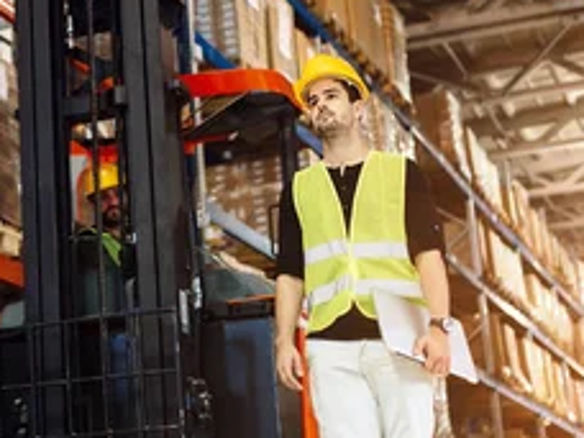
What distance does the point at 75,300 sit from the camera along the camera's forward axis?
4577mm

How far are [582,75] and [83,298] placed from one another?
13.4 metres

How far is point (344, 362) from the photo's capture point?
15.0 ft

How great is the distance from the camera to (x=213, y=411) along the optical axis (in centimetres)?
469

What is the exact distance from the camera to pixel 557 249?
19.2m

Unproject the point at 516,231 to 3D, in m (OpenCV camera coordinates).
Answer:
(2.38, 0.13, 16.00)

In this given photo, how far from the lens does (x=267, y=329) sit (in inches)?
185

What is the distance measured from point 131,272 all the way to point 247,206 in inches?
195

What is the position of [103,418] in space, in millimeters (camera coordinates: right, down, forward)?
(-579, 616, 4465)

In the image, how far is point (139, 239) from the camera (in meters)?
4.48

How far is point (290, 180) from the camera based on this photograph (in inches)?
193

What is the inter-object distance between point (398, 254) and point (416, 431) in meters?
0.55

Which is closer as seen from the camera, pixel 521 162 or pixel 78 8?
pixel 78 8

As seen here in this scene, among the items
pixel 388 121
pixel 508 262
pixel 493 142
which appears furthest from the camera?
pixel 493 142

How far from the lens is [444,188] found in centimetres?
1367

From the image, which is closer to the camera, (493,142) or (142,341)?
(142,341)

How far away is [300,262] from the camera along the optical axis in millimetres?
4798

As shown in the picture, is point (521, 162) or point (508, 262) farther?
point (521, 162)

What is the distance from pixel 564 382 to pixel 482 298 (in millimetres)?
4690

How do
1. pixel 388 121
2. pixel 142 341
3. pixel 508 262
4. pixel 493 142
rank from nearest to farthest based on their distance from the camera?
pixel 142 341 < pixel 388 121 < pixel 508 262 < pixel 493 142

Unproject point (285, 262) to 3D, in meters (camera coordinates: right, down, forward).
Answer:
(-0.02, 0.14, 4.78)

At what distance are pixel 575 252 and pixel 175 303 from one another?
21818mm

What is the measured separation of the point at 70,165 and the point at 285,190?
0.72 meters
